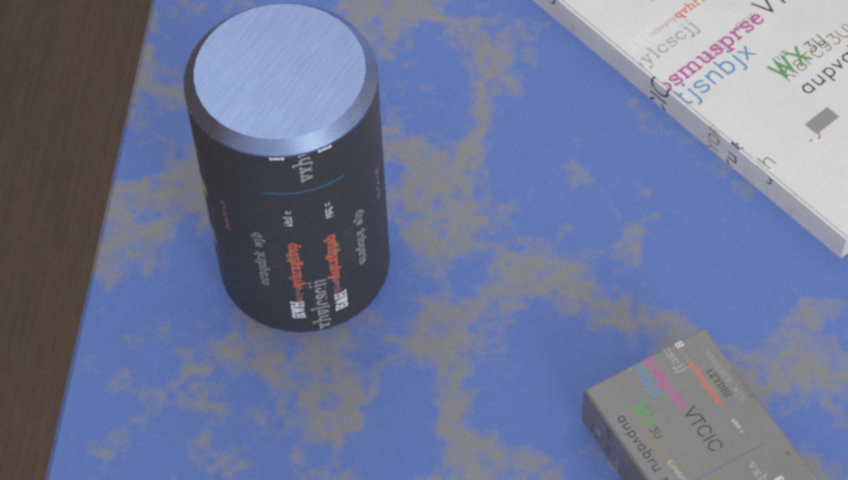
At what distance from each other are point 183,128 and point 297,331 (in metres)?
0.11

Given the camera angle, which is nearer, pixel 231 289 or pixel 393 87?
pixel 231 289

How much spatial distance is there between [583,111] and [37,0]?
2.607 feet

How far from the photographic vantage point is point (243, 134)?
64.5 cm

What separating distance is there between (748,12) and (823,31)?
3.2 centimetres

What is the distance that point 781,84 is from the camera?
78.7cm

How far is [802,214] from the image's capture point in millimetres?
761

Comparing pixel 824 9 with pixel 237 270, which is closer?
pixel 237 270

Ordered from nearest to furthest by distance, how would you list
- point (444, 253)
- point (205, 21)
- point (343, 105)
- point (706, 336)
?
point (343, 105) < point (706, 336) < point (444, 253) < point (205, 21)

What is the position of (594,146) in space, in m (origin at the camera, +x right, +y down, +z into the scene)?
(0.069, -0.038, 0.789)

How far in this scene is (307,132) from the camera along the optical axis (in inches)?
25.37

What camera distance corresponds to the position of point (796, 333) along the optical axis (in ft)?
2.43

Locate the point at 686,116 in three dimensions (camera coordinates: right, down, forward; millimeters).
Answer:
(106, -50, 788)

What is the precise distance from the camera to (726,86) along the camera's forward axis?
0.79 m

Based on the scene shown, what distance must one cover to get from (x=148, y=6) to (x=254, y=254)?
1223 mm

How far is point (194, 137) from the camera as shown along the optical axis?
0.67 m

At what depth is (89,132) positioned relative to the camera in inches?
66.36

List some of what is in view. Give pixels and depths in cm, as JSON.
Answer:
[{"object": "can", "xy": [291, 163], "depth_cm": 64.8}]
